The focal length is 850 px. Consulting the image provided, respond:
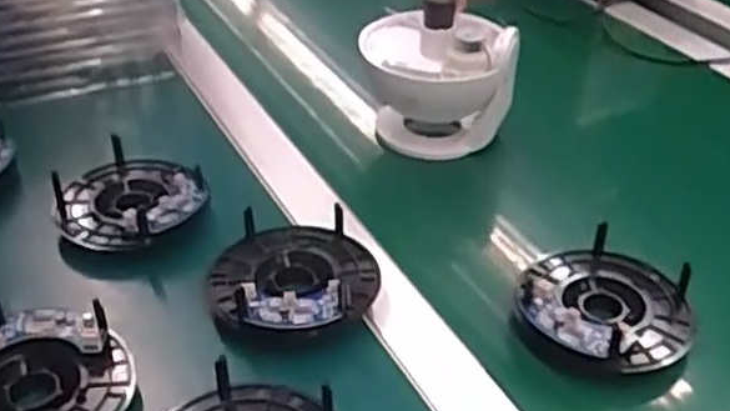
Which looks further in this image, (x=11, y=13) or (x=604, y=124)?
(x=604, y=124)

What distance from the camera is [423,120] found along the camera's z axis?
27.18 inches

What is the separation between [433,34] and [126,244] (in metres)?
0.275

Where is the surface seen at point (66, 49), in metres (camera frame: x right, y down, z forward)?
(-0.252, -0.132, 0.718)

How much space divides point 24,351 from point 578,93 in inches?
28.10

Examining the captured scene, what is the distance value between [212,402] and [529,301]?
189mm

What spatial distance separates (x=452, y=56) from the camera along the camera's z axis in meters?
0.630

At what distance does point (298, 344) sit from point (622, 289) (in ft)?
0.652

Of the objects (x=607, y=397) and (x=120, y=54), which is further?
(x=120, y=54)

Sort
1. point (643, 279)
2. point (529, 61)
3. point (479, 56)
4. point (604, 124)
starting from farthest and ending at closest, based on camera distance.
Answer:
point (604, 124)
point (529, 61)
point (479, 56)
point (643, 279)

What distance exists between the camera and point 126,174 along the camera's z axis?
23.56 inches

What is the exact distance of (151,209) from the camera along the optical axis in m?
0.553

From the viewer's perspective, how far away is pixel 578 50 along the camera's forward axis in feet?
3.062

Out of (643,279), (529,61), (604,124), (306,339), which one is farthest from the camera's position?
(604,124)

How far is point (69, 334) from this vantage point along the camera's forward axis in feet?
1.507

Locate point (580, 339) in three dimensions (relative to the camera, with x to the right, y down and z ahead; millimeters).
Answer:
(120, 74, 471)

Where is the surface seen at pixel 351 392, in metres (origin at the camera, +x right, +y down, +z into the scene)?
(-0.007, 0.101, 0.460)

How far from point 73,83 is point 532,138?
54.5 cm

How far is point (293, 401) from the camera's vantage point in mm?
432

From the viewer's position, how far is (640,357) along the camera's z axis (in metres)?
0.467

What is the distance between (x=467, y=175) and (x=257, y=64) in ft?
1.010

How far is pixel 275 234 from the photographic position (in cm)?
54.5

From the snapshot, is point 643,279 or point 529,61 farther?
point 529,61
